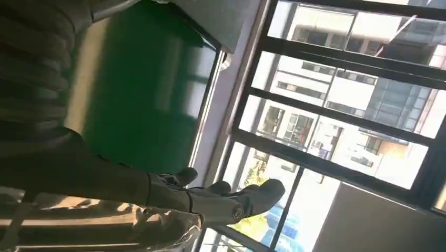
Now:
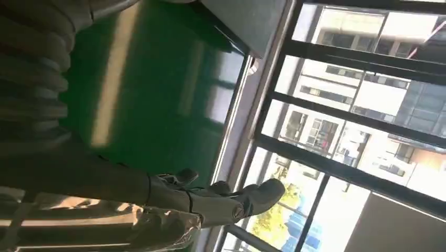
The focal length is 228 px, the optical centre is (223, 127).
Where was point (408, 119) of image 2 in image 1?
[376, 114]
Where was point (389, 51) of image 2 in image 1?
[359, 49]
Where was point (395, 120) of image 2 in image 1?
[364, 114]
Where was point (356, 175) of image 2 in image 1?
[330, 167]
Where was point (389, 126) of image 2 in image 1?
[359, 120]
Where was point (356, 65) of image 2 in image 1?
[329, 62]
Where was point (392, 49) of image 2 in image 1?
[361, 47]
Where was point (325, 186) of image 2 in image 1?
[300, 178]
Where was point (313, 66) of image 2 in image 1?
[289, 63]
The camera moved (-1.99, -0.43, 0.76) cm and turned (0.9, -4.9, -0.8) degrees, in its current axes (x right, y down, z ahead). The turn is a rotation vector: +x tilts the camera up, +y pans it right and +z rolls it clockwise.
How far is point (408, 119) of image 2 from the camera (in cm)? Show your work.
In image 1: (376, 114)
Lens distortion: small
Without the rotation = (376, 114) rotated by (-0.9, 4.9, 0.8) degrees = (406, 119)
Parallax in x = 406 - 408 = -2 px, too small to triangulate
Estimated depth ≈ 206.5 cm
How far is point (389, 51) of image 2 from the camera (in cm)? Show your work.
In image 1: (359, 49)
Lens distortion: small
Without the rotation = (359, 49) rotated by (-0.9, 4.9, 0.8) degrees = (387, 51)
Parallax in x = 387 - 389 = -2 px, too small to triangulate
Estimated depth ≈ 218.5 cm
